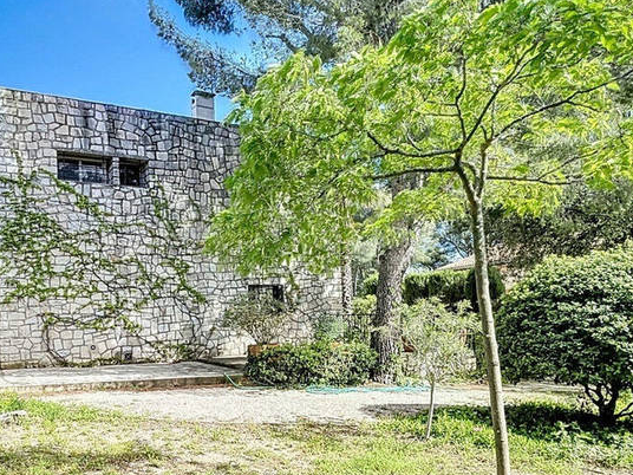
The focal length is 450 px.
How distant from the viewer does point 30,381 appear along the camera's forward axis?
721 cm

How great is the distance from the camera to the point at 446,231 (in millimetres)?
20748

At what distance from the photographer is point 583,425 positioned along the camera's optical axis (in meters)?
5.98

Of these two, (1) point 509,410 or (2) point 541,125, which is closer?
(2) point 541,125

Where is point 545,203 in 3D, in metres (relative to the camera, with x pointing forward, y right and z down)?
(3.56, 1.44, -0.16)

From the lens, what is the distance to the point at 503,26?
2.36 meters

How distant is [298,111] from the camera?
274 cm

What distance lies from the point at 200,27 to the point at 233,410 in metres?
9.00

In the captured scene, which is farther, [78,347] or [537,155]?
[78,347]

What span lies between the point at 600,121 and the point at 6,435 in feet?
19.4

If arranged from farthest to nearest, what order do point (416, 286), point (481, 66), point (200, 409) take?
point (416, 286) > point (200, 409) > point (481, 66)

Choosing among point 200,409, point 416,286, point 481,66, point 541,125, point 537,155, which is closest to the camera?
point 481,66

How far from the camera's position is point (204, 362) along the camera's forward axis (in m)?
11.1

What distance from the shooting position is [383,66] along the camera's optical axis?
2588 mm

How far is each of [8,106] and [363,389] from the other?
9.95 m

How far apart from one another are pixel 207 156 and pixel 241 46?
318 cm

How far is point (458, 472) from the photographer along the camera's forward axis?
164 inches

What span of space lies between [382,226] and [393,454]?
2.49 metres

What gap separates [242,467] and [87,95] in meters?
10.4

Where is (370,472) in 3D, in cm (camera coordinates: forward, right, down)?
(401, 43, 213)

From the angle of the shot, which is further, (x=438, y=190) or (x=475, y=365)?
(x=475, y=365)

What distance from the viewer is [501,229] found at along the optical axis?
44.0 ft

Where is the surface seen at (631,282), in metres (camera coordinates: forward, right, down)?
(5.95, 3.29, 0.62)
